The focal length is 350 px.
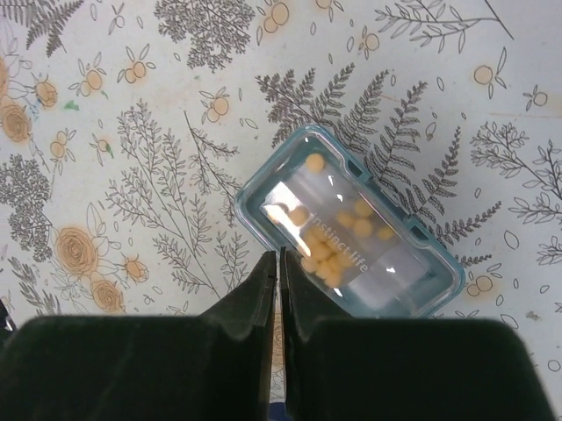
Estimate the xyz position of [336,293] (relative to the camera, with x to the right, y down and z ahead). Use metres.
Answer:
(0.033, 0.047, 0.204)

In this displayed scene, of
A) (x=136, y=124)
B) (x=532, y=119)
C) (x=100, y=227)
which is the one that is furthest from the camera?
(x=100, y=227)

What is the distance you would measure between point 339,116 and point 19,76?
231 millimetres

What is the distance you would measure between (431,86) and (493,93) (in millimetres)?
29

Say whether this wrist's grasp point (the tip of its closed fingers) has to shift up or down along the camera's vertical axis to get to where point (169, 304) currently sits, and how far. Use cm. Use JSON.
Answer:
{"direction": "down", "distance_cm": 4.6}

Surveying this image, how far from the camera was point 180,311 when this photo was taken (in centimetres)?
24.5

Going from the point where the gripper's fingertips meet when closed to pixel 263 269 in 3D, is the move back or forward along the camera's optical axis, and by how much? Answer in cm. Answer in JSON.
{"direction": "back", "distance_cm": 3.2}

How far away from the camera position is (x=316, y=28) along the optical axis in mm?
181

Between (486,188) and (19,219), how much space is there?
33.0 centimetres

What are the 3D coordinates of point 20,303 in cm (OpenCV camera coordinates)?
(-22.5, 7.7, 29.4)

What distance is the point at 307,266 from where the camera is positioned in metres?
0.20

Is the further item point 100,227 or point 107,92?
point 100,227

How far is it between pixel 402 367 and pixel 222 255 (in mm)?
201

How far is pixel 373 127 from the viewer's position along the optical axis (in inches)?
7.19

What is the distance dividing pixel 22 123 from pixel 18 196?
59 mm

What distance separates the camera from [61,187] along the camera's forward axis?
10.03 inches

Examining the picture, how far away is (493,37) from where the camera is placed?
0.522 ft

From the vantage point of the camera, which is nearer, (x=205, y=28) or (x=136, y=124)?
(x=205, y=28)

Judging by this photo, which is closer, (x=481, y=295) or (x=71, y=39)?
(x=481, y=295)

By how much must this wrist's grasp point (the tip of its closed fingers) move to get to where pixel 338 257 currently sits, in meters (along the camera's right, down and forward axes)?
(0.034, 0.006, 0.049)

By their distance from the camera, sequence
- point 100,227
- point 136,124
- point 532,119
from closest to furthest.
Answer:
point 532,119 < point 136,124 < point 100,227

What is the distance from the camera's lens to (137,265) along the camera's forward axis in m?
0.25

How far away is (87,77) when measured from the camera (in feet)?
0.75

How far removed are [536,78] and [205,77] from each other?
0.17m

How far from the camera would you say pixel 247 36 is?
0.631 ft

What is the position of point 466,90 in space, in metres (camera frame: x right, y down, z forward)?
(0.090, -0.060, 0.167)

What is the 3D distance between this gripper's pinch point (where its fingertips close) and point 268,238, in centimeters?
6.1
